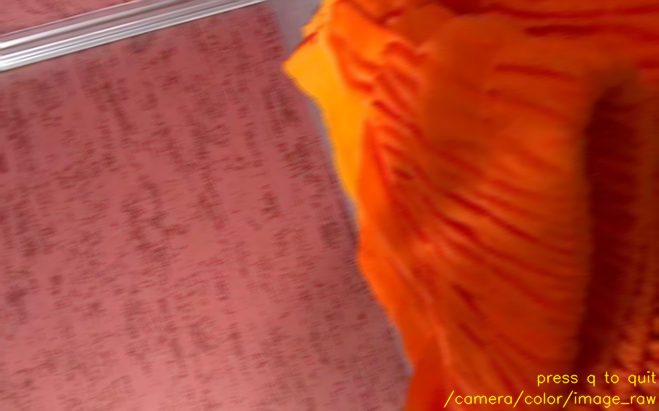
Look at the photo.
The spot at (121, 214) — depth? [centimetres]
I'd estimate 80.0 centimeters.
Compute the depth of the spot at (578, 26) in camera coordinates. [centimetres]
It's 7.4 centimeters away.
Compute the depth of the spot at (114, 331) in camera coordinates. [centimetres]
Roughly 77.9 centimeters from the viewpoint.
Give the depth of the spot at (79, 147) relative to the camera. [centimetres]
Close to 81.2 centimeters.
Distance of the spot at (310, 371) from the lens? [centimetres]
77.5 centimeters.
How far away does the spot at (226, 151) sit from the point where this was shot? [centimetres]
Its depth is about 81.7 centimeters.
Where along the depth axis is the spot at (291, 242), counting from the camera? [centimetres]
I'd estimate 80.0 centimeters.
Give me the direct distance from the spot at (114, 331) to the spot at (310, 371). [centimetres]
That's roughly 28.9 centimeters.
